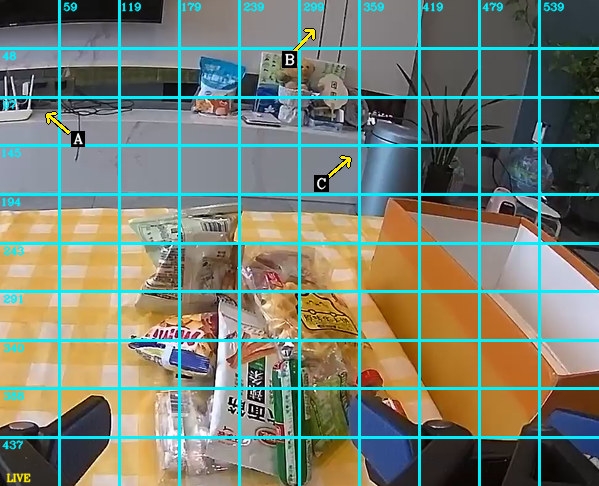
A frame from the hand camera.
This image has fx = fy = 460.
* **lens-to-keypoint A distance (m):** 1.51
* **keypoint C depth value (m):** 1.85
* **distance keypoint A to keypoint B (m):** 1.13
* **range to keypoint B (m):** 1.82
